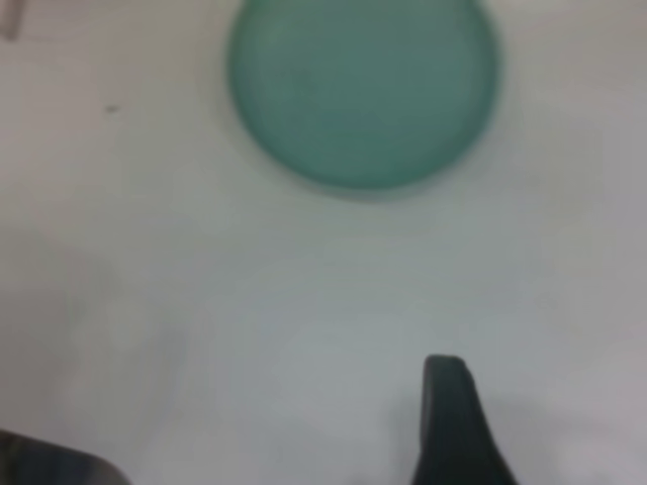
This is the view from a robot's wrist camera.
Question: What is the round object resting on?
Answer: The round green object is resting on a pale, whitish surface.

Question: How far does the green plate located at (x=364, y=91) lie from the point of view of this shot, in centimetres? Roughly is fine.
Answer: 47 centimeters

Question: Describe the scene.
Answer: A round green plate-like object sits on a pale, smooth surface, partly cut off at the top of the view. Two dark gripper fingers reach in from the bottom edge. The image is somewhat blurry, and most of the surface is empty.

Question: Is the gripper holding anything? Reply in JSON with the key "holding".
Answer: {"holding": false}

